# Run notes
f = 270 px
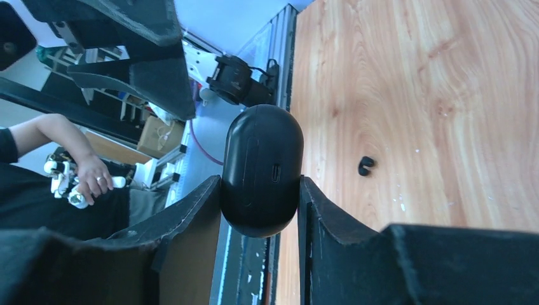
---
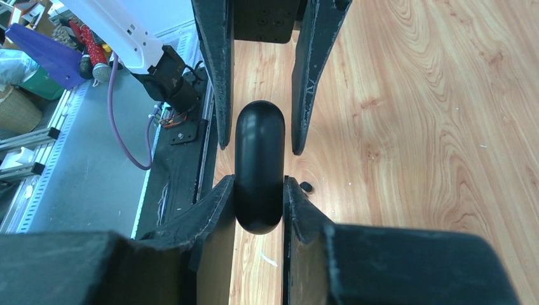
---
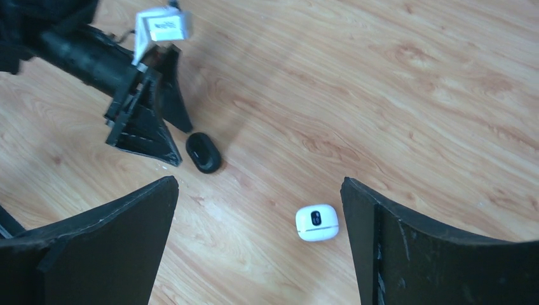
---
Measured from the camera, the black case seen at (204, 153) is 392 mm away.
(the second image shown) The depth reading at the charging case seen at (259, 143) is 126 mm.
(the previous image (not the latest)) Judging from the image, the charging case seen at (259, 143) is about 64 mm long.
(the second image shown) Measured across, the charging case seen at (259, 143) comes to 23 mm.
